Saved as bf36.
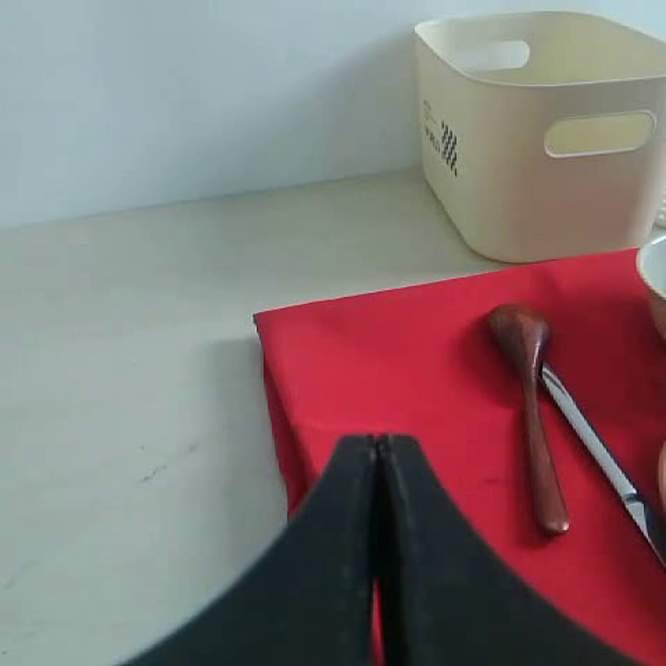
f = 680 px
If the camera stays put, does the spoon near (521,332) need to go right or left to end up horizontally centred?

left

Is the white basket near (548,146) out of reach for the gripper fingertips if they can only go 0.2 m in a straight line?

yes

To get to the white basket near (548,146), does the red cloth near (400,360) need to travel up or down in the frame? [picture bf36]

up

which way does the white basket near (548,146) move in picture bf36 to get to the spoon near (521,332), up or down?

down

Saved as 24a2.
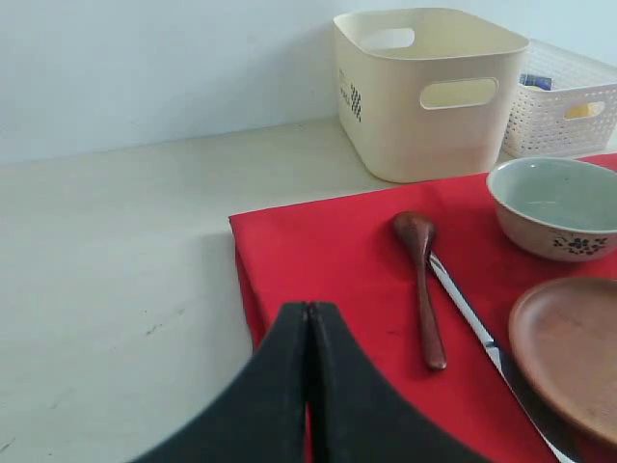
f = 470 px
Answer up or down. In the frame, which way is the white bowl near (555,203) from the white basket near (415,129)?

down

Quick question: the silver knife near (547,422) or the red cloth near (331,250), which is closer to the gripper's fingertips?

silver knife

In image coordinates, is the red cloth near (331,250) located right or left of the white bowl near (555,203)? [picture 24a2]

left

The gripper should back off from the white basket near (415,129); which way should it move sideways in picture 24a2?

left

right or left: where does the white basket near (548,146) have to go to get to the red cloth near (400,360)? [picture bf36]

left

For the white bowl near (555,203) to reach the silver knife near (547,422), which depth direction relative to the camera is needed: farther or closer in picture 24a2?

closer

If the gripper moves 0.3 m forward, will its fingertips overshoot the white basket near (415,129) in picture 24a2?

no

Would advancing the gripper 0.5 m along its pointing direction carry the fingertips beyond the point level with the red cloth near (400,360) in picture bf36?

yes

